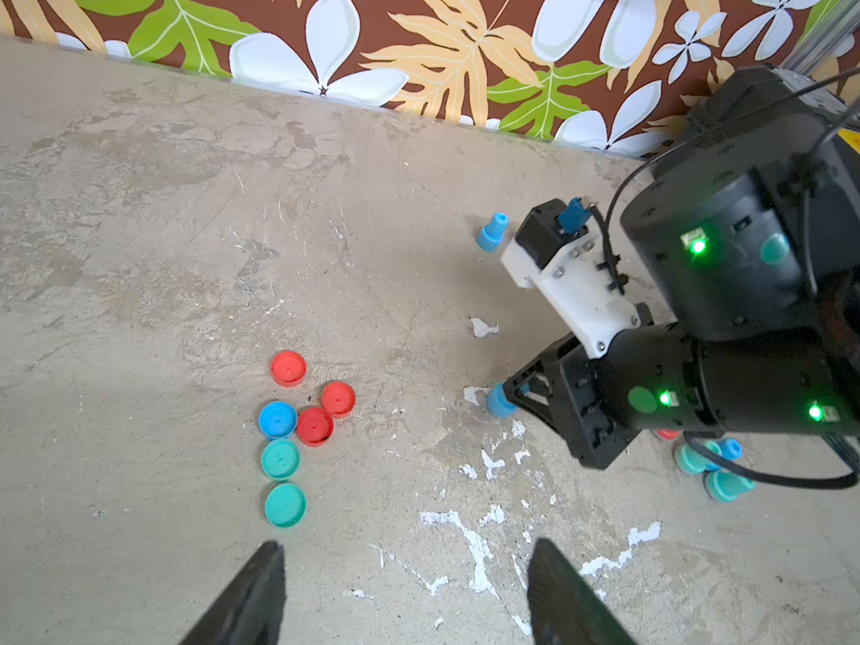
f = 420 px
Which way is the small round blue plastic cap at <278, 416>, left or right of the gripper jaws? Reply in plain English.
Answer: From what I can see, left.
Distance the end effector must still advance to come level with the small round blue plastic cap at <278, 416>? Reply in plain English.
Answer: Roughly 18.0 cm ahead of the tips.
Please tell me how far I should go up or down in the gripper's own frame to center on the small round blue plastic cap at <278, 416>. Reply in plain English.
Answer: Move 10.1 cm down.
